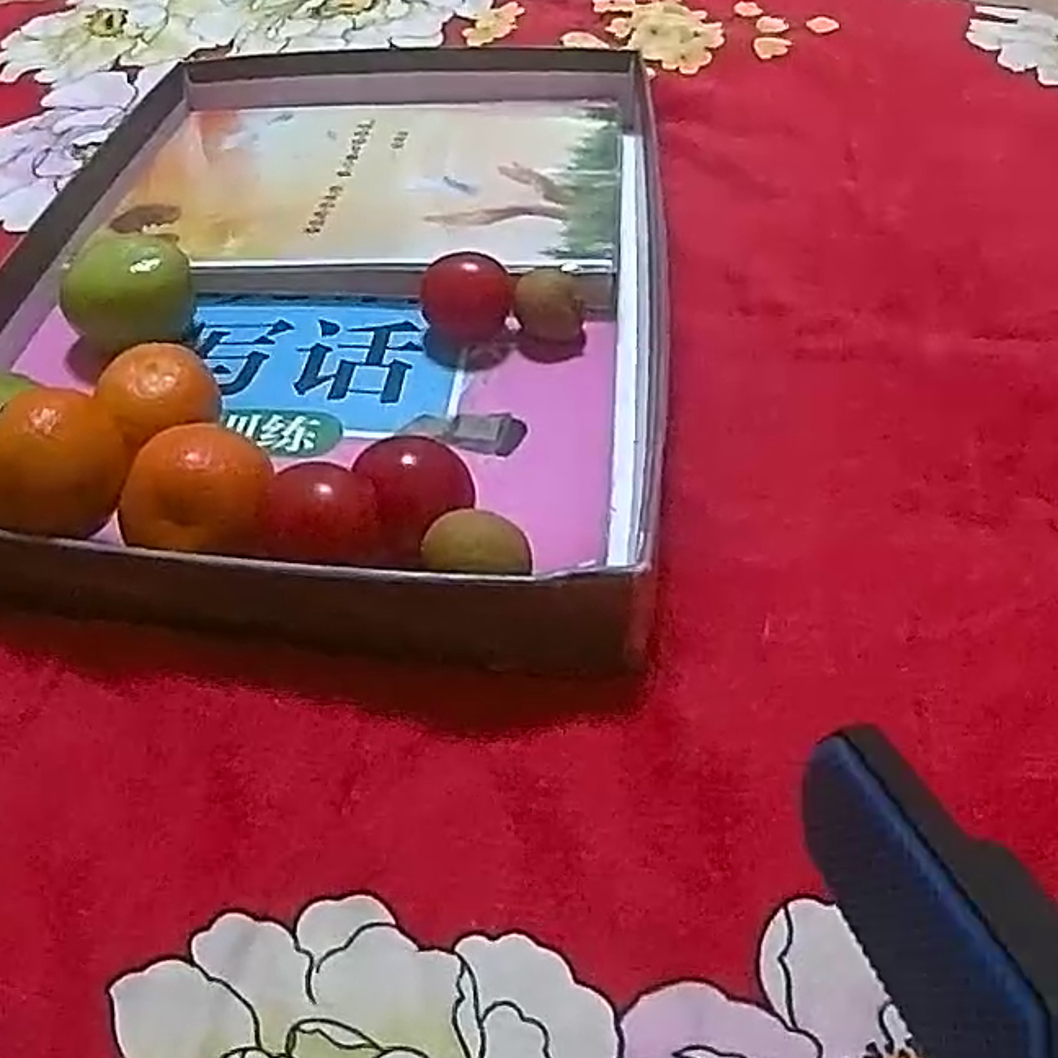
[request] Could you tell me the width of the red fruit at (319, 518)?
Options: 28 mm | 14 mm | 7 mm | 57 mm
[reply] 28 mm
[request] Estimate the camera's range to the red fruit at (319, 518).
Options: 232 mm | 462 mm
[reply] 232 mm
